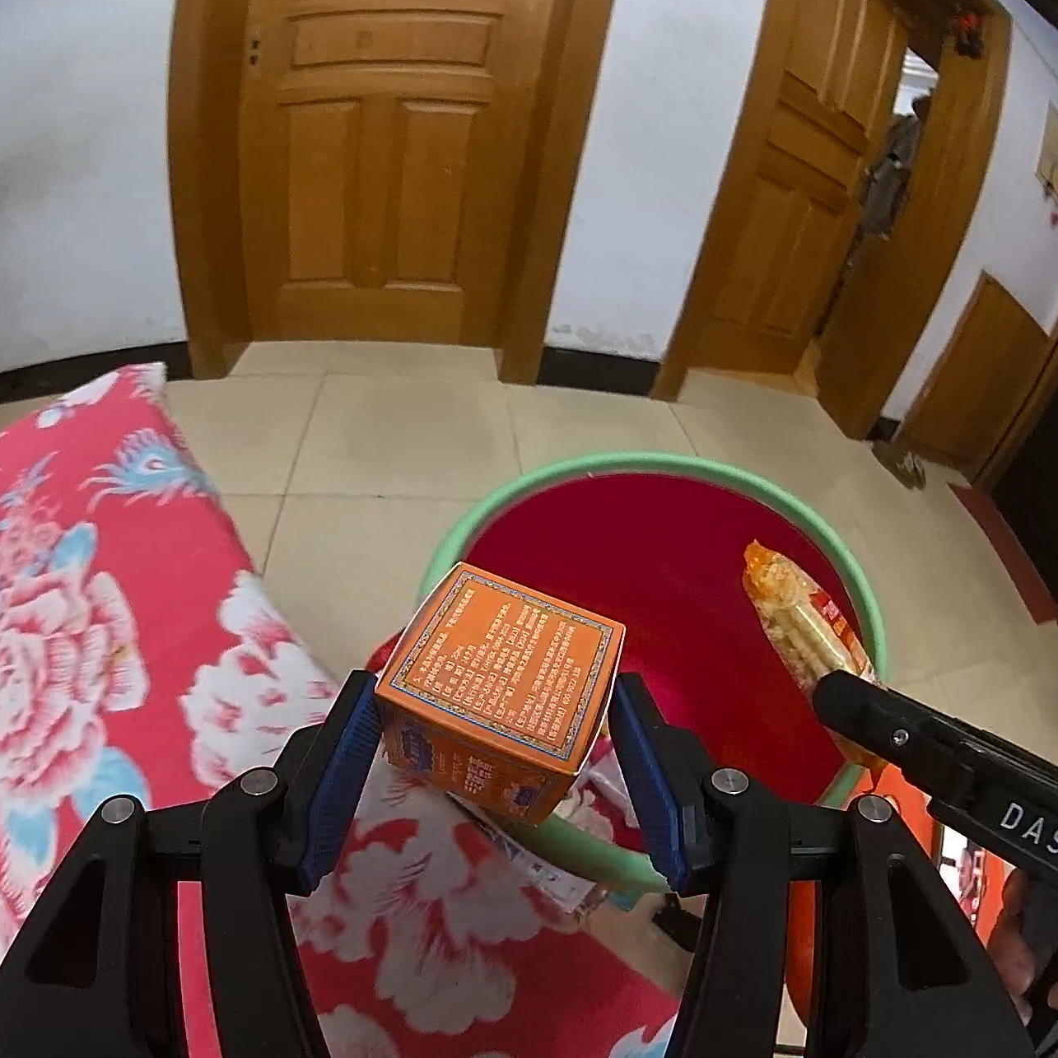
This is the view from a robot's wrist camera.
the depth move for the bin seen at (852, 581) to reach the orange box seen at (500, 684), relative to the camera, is closer
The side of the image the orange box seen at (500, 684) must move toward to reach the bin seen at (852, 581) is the right.
